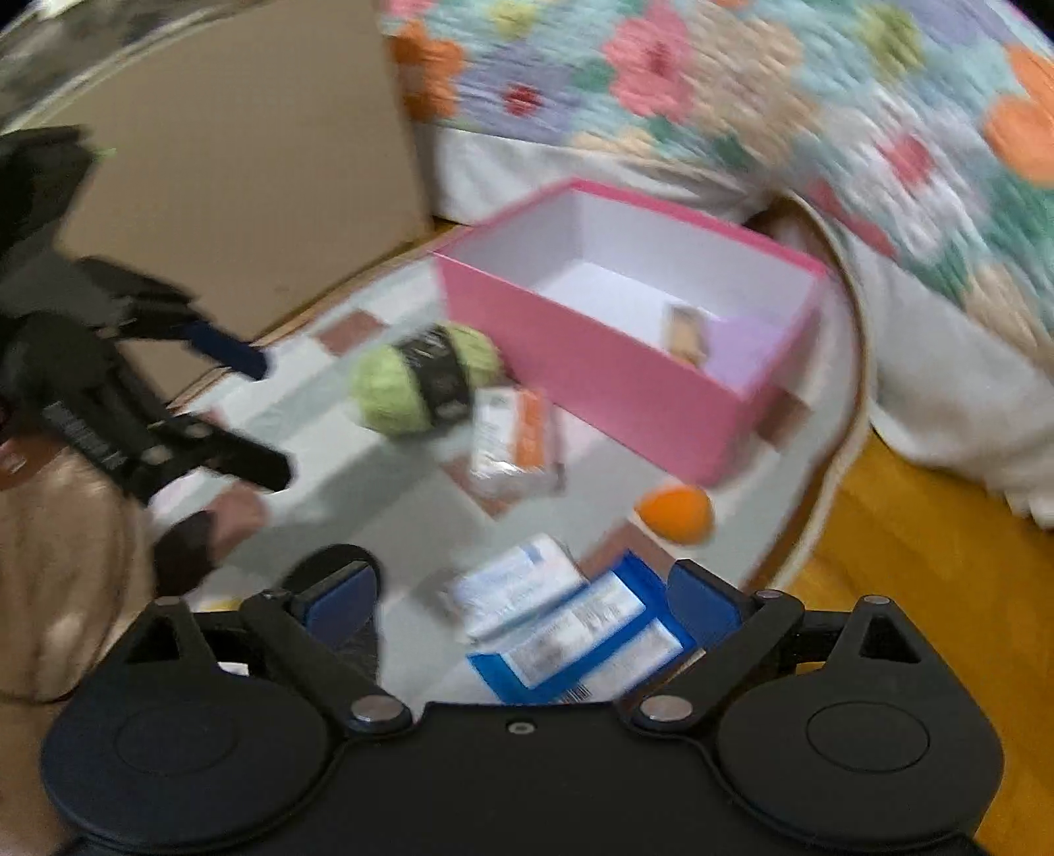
[request] Is the width of the orange egg-shaped sponge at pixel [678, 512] shorter than 60 mm? Answer yes or no.
[reply] Yes.
[request] Moving the orange egg-shaped sponge toward the pink box at pixel [572, 280]: up or down, as seen in the picture?
[reply] Up.
[request] The location of the orange egg-shaped sponge at pixel [678, 512]: how do I move the beige board at pixel [261, 170] there, using the camera's left/right, up/down and forward/back?
[reply] Right 386 mm, down 346 mm, back 107 mm.
[request] Across the image, toward the beige board at pixel [261, 170], which way does the pink box at pixel [572, 280] need to go? Left or right?
[reply] Left.
